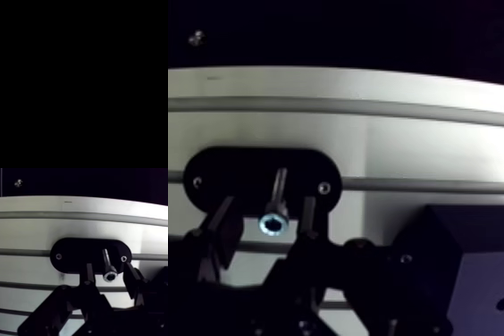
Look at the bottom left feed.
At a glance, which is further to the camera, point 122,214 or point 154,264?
point 154,264

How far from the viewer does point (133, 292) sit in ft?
0.481

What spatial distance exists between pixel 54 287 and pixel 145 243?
0.141 meters

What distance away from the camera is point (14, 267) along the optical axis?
8.78 inches

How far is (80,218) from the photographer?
0.215m

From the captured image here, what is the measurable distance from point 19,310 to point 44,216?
0.150 meters

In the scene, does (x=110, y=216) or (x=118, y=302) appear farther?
(x=118, y=302)

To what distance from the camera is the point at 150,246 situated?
0.224 metres

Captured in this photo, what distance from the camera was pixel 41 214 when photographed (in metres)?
0.211

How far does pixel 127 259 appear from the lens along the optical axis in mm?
216

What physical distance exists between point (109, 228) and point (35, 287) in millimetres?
132

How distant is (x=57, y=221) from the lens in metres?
0.209

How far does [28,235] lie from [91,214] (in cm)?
8.5

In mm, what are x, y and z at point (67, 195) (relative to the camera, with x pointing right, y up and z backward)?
(-20, 69, -202)

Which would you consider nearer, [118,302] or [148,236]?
[148,236]

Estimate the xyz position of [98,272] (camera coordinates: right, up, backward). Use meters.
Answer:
(0.018, -0.026, -0.216)

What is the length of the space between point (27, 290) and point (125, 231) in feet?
0.522

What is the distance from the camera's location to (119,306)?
25.0 centimetres

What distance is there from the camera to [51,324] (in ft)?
0.313

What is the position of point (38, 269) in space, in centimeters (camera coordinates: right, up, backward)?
(-6.1, -2.4, -22.5)

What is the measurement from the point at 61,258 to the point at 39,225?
50 mm
